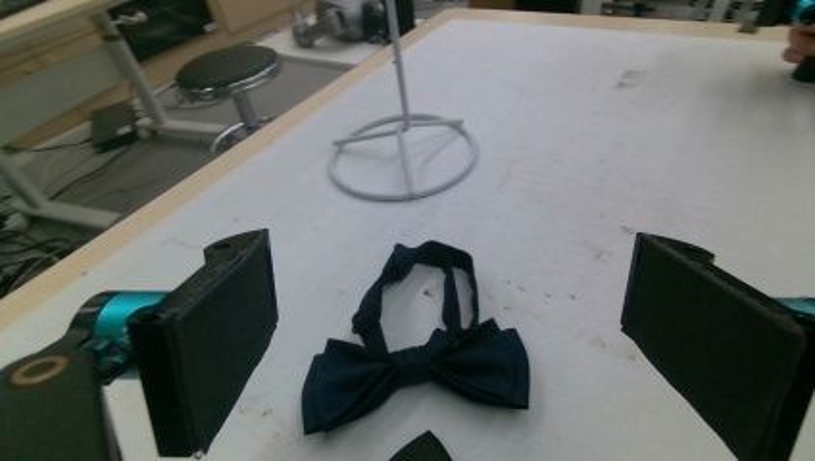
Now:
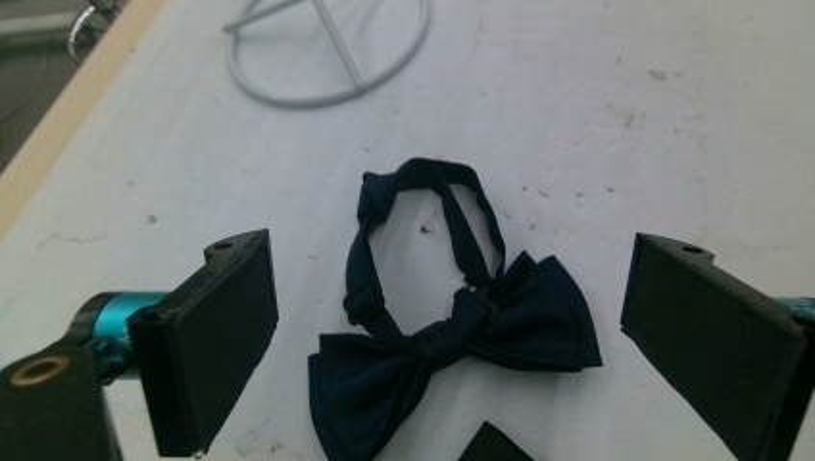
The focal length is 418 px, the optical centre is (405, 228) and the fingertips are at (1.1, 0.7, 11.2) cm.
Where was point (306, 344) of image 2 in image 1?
[316, 347]
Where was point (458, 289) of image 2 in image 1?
[436, 328]
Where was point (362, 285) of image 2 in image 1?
[368, 306]
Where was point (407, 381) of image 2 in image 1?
[379, 380]
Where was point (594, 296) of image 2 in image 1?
[538, 366]
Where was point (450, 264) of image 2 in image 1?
[438, 319]
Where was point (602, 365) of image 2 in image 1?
[528, 410]
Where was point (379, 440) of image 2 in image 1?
[343, 415]
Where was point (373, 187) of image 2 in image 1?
[399, 254]
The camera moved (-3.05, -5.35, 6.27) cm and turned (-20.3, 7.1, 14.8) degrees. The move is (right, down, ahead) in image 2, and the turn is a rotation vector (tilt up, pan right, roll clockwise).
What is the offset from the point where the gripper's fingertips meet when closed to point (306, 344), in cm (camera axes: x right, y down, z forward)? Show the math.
Same point in image 1: (316, 347)
Lens distortion: small
Corrected for the turn = (316, 347) rotated by (20.3, -7.1, -14.8) degrees = (280, 224)
Parallax in y = 224 − 344 = -120 px
Pixels from centre = 224 − 228 = -4 px
Depth = (focal length × move down − pixels from centre × move ahead) / parallax = (418 × (-5.35) − (-4) × 6.27) / (-120) = (-2236.3 − (-25.08)) / (-120) = -2211.22 / (-120) = 18.4 cm
Right of the camera = (x − centre x) × depth / focal length = (306 − 405) × 18.4 / 418 = -4.4 cm
Down from the camera = (y − centre y) × depth / focal length = (344 − 228) × 18.4 / 418 = 5.1 cm
Offset = (right, down, depth) − fingertips = (-4.4, 5.1, 18.4) − (1.1, 0.7, 11.2) = (-5.5, 4.4, 7.2) cm
If I closed now, would that point be between the fingertips? no
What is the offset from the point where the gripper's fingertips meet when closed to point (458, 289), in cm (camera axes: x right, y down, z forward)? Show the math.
Same point in image 1: (436, 328)
Lens distortion: small
Corrected for the turn = (436, 328) rotated by (20.3, -7.1, -14.8) degrees = (389, 175)
Parallax in y = 175 − 289 = -114 px
Pixels from centre = 175 − 228 = -53 px
Depth = (focal length × move down − pixels from centre × move ahead) / parallax = (418 × (-5.35) − (-53) × 6.27) / (-114) = (-2236.3 − (-332.31)) / (-114) = -1903.99 / (-114) = 16.7 cm
Right of the camera = (x − centre x) × depth / focal length = (458 − 405) × 16.7 / 418 = 2.1 cm
Down from the camera = (y − centre y) × depth / focal length = (289 − 228) × 16.7 / 418 = 2.4 cm
Offset = (right, down, depth) − fingertips = (2.1, 2.4, 16.7) − (1.1, 0.7, 11.2) = (1.0, 1.7, 5.5) cm
If I closed now, would that point be between the fingertips? no
